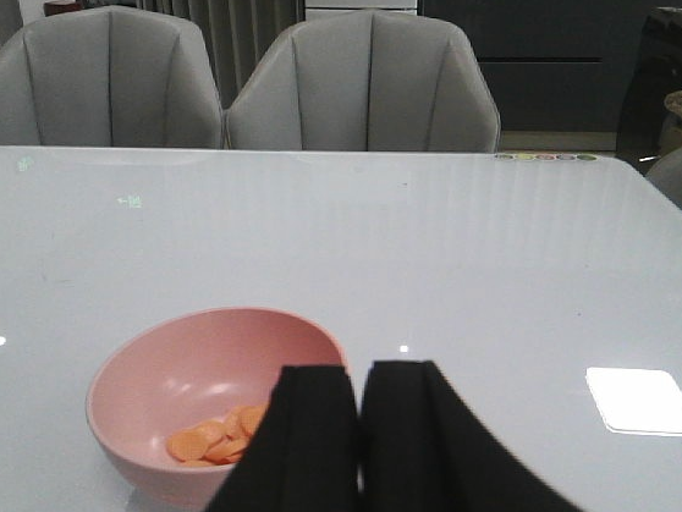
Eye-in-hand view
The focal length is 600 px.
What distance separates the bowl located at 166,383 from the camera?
361 millimetres
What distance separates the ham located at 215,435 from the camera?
343 millimetres
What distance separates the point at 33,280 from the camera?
534 millimetres
